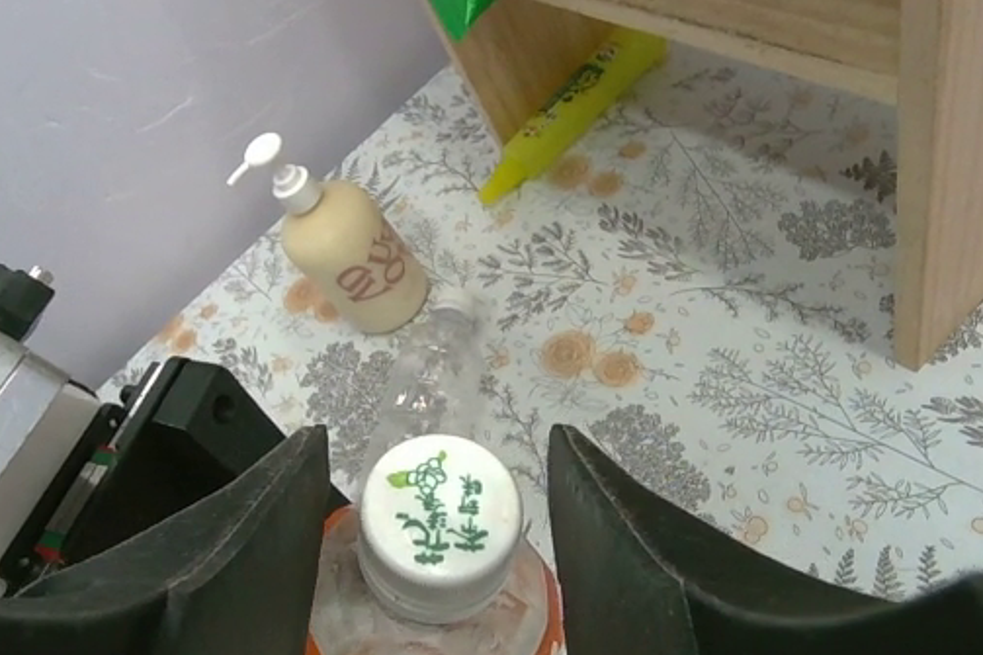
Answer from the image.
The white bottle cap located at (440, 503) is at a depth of 13.6 cm.
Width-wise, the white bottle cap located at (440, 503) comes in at 2.8 cm.
